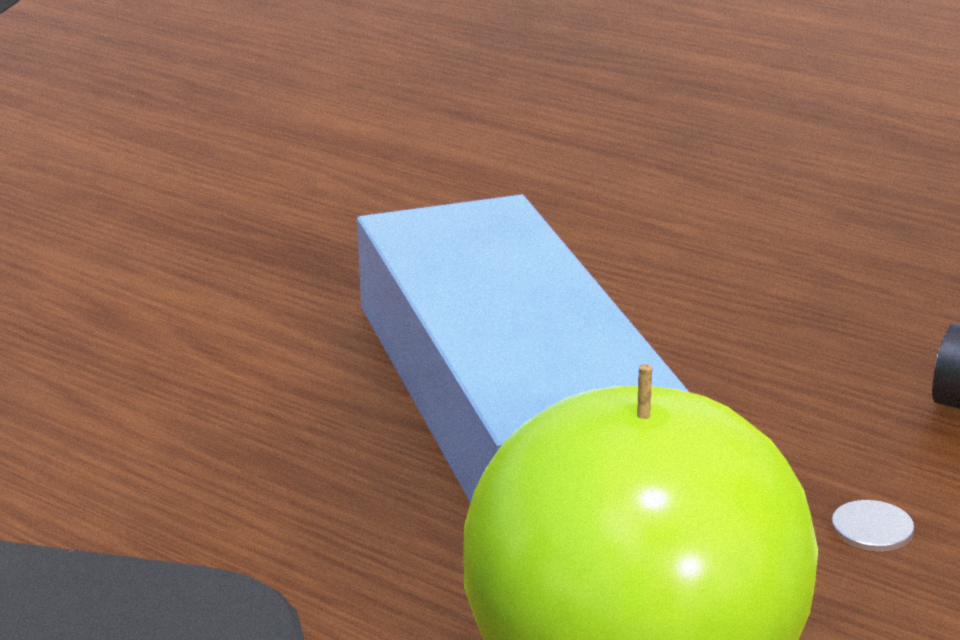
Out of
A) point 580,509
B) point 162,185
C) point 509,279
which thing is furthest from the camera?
point 162,185

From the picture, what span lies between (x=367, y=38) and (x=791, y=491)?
0.43m

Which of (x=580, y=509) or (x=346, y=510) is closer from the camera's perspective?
(x=580, y=509)

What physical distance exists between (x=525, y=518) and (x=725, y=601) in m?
0.04

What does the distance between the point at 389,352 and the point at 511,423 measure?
0.09m

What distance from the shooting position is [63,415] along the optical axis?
1.483ft

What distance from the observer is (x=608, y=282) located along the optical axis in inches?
20.35

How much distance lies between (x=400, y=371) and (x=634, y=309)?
0.08 metres

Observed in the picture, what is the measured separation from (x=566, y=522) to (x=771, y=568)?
0.123 ft

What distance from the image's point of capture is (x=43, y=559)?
14.91 inches

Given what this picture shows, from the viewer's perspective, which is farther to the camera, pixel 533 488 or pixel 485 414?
pixel 485 414

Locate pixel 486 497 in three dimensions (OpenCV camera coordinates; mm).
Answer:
(1, 33, 330)

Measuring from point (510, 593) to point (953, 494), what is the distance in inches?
5.63

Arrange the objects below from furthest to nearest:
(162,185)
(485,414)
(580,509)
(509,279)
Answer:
(162,185)
(509,279)
(485,414)
(580,509)

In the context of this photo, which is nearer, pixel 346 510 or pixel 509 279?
pixel 346 510

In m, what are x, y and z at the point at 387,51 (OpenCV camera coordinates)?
(-0.036, -0.106, 0.701)

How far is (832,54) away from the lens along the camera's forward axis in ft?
2.27

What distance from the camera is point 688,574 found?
0.31 meters

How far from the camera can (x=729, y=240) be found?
21.33 inches

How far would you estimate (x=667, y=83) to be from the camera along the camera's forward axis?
26.21 inches

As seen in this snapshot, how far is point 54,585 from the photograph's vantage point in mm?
370

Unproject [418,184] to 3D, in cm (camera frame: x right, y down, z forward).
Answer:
(-2.0, -4.4, 58.3)

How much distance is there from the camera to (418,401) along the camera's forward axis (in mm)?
450
